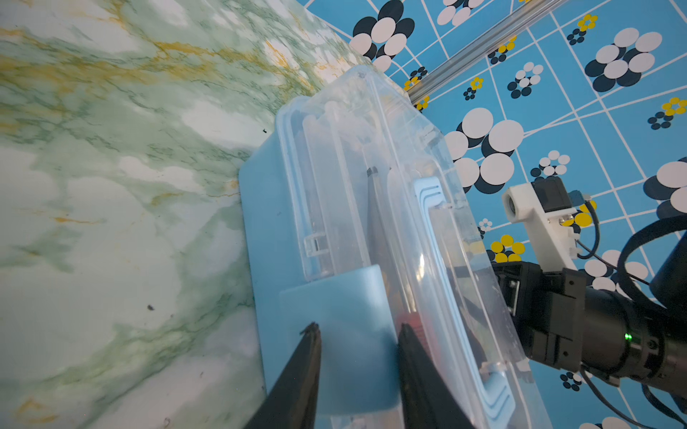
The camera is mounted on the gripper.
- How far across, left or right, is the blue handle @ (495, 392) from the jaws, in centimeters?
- right: 7.1 cm
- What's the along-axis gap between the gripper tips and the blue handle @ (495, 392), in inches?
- 0.3 in
